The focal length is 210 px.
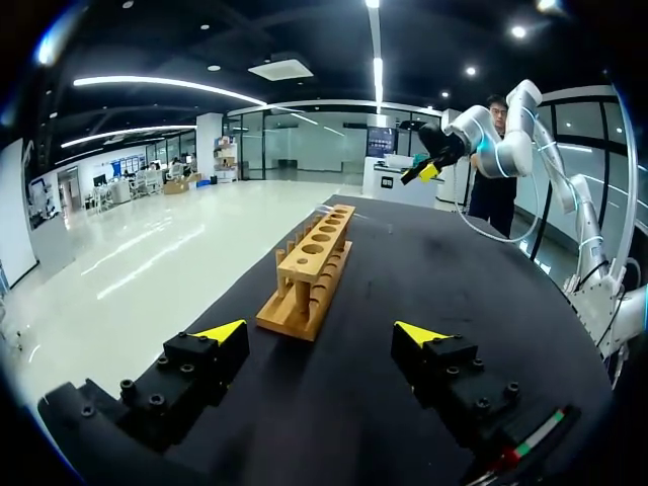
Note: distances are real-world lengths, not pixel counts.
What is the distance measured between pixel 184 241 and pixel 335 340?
296.2 cm

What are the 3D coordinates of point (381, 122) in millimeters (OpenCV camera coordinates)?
(1393, -3364, 4901)

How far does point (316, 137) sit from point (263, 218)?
3.562 metres

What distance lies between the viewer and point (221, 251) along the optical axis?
2224mm

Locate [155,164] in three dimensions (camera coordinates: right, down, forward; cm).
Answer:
(-552.4, -263.1, 470.6)

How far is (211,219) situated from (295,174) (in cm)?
319.3

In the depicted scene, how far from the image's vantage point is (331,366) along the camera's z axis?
182 millimetres

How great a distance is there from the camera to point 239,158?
5.748 meters

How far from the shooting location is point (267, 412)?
5.11 inches

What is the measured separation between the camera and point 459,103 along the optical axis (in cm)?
334.6

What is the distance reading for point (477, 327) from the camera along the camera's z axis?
21.7cm

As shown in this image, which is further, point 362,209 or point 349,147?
point 349,147

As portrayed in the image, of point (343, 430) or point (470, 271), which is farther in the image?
point (470, 271)

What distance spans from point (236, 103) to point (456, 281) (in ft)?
21.502

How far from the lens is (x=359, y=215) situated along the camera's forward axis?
2.238 ft

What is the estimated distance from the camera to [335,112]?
522.3 cm

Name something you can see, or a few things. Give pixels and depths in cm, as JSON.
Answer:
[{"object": "rack", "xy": [312, 273], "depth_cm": 18.1}]

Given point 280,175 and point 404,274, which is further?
point 280,175
